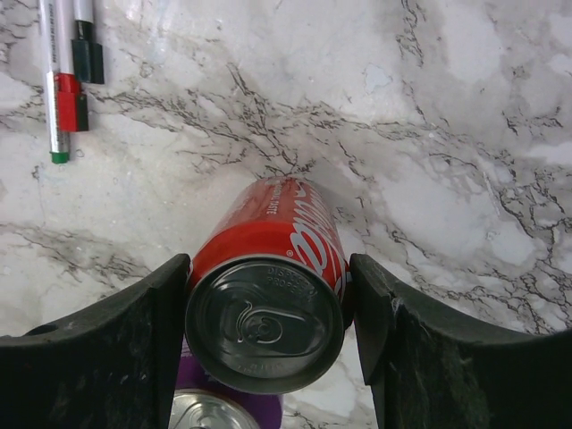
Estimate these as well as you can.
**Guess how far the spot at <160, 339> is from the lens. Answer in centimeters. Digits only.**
10.0

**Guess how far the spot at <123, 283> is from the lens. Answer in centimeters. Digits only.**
25.6

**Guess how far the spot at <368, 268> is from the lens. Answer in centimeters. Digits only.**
12.3

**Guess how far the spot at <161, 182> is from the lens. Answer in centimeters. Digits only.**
23.1

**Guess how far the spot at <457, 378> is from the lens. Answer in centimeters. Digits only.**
6.1

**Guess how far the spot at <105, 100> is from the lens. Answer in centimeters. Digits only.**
21.8

